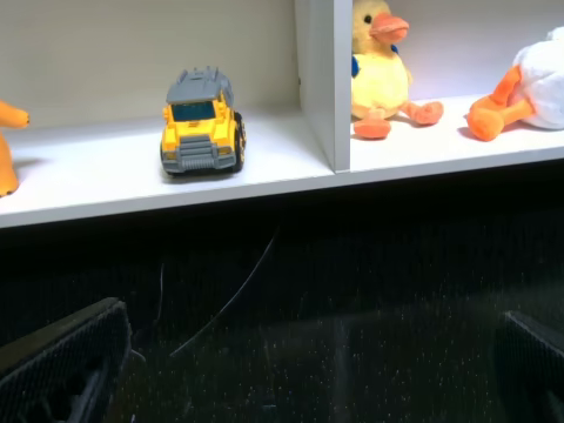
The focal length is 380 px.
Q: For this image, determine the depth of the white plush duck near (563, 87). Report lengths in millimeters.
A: 309mm
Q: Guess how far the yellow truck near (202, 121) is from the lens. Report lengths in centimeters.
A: 30.0cm
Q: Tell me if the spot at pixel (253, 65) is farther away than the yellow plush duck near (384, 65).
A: yes
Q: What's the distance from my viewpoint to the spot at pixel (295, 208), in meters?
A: 0.432m
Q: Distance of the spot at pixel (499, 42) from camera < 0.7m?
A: yes
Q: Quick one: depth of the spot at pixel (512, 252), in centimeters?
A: 34.0cm
